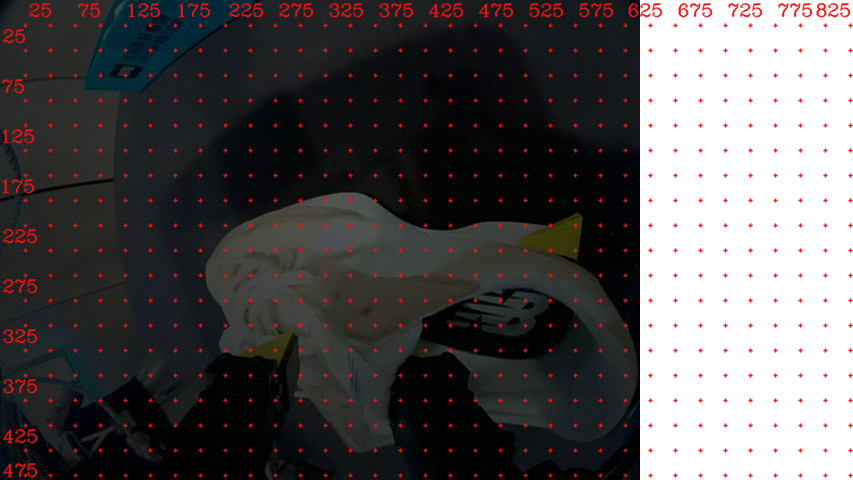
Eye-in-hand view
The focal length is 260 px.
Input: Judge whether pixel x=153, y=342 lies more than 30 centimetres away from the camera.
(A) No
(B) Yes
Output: B
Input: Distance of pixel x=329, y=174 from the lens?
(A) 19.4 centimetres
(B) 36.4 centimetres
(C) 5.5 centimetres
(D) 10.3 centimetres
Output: A
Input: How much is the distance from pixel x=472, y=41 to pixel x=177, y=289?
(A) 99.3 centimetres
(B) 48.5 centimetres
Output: B
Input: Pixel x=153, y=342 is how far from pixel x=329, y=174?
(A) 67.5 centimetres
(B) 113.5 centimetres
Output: A
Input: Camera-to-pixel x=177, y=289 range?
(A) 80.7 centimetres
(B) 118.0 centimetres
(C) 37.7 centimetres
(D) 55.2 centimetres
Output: C
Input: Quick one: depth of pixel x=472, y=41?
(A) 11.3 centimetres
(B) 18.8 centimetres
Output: A
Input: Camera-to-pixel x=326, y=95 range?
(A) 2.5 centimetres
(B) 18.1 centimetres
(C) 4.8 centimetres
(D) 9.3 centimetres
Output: B
